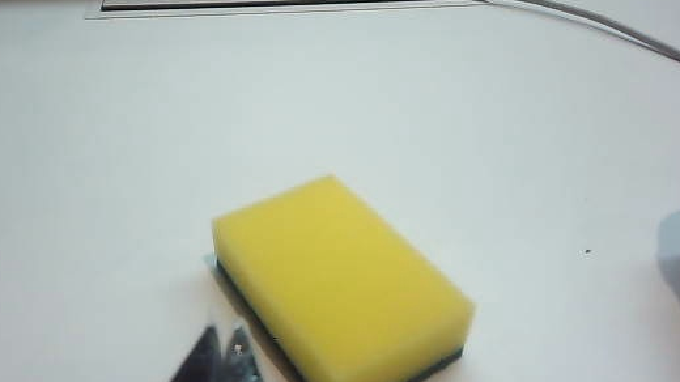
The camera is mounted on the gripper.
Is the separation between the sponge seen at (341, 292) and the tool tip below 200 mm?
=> Yes
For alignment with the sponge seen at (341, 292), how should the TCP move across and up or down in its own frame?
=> Right 32 mm / down 107 mm
